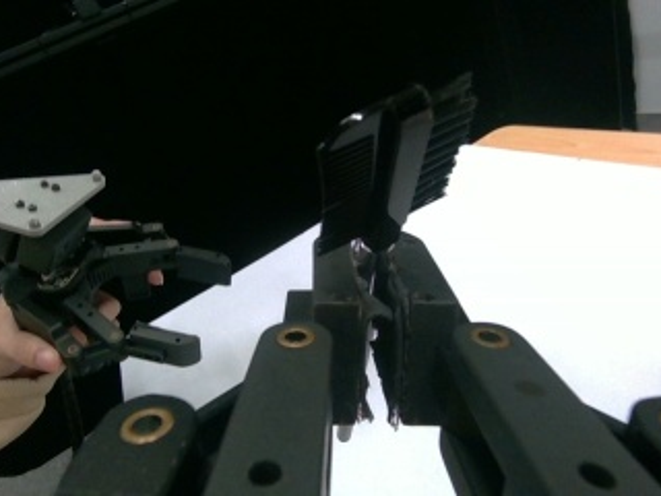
the point at 279,222 range from camera:
129 cm
nearest to cam (the point at 137,34|the point at 246,244):
The point at 137,34
the point at 426,218 vs the point at 191,346 closest:
The point at 191,346
